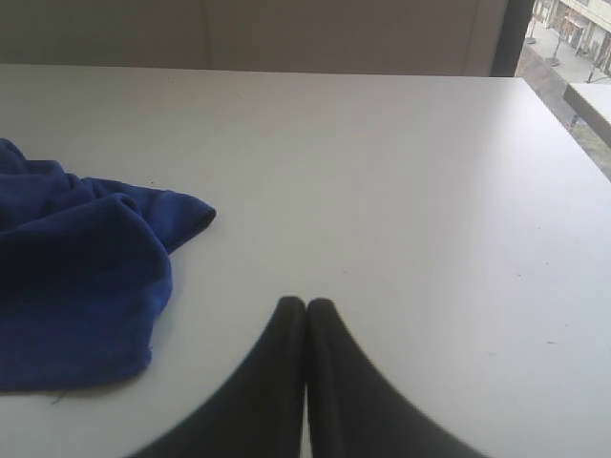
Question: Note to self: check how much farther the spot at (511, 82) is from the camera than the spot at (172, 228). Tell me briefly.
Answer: Approximately 10.3 inches.

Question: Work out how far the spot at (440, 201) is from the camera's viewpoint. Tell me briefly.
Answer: 16.6 inches, roughly.

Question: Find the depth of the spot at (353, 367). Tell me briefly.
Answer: Depth: 3.3 inches.

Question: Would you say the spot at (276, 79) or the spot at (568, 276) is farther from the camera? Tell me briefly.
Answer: It's the spot at (276, 79).

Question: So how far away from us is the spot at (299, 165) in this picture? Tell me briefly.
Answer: The camera is 18.7 inches from the spot at (299, 165).

